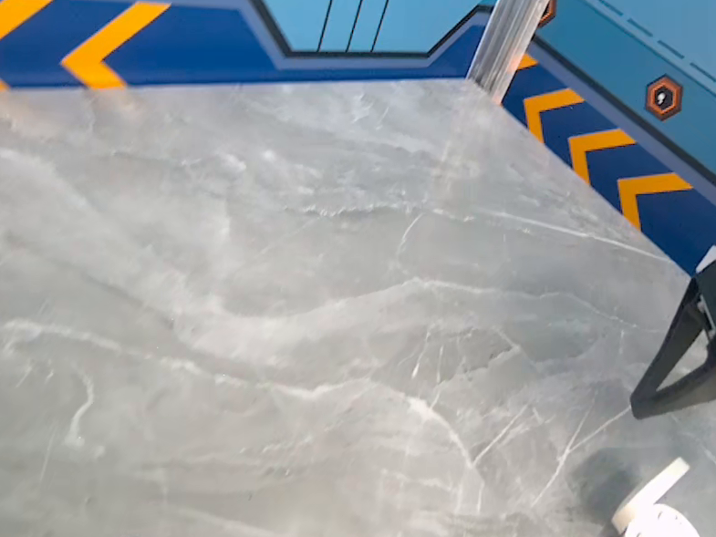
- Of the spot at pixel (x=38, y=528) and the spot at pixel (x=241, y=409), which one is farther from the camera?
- The spot at pixel (x=241, y=409)
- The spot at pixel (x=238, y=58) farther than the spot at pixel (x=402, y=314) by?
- 0.162 metres
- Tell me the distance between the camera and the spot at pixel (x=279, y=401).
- 0.352 metres
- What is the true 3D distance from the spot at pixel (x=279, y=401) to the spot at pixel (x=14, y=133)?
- 0.248 metres
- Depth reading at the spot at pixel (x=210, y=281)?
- 0.398 metres
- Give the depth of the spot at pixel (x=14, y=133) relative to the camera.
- 0.436 metres
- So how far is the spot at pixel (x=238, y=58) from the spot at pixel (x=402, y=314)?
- 0.304 metres
